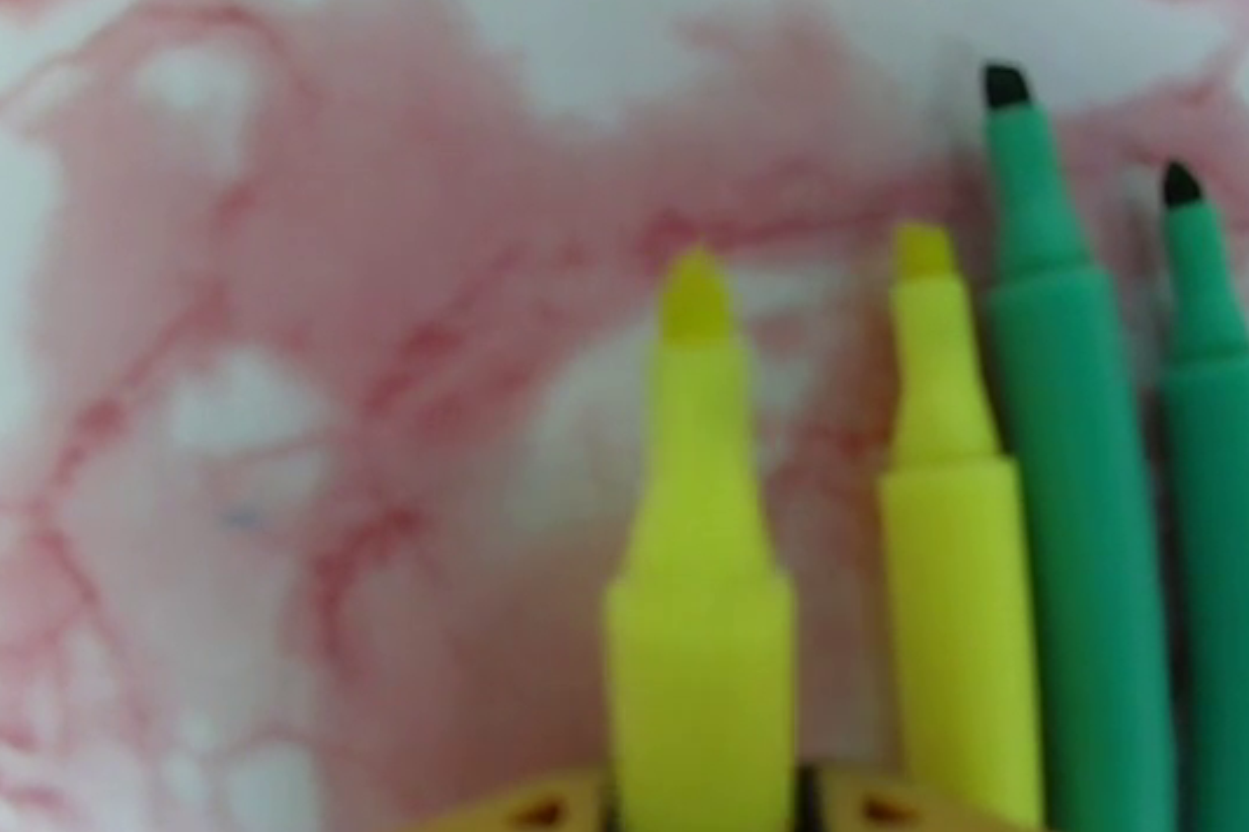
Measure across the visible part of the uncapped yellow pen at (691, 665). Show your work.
True span: about 1.5 cm
Edge pixels: (605, 665), (795, 665)
Span in the image = 795 - 605 = 190 px
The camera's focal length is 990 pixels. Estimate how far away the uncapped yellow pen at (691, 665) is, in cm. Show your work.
Distance = focal length * true span / span in the image = 990 * 1.5 / 190 = 7.8 cm
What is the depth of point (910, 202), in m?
0.113
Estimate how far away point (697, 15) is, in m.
0.109
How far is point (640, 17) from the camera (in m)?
0.108
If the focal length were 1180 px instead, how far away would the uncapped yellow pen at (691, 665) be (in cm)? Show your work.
Distance = focal length * true span / span in the image = 1180 * 1.5 / 190 = 9.3 cm
